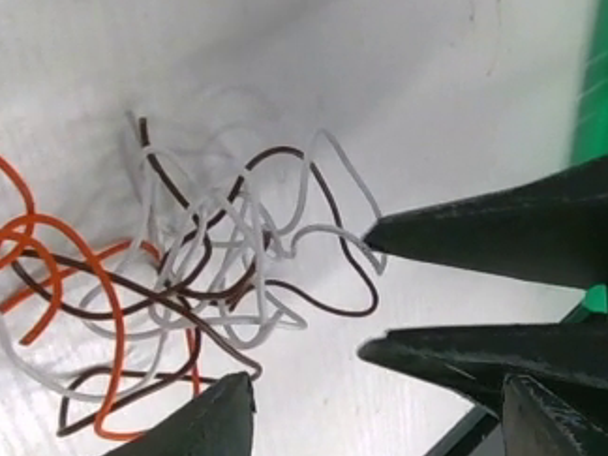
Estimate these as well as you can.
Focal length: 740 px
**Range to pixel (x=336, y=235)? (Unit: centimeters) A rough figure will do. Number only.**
26

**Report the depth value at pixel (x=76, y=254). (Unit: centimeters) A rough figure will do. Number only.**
19

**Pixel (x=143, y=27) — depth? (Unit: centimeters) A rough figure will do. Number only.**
18

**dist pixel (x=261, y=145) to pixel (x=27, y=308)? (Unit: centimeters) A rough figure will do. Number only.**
8

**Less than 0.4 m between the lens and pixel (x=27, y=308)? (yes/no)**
yes

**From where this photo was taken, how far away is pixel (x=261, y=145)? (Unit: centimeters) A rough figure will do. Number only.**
22

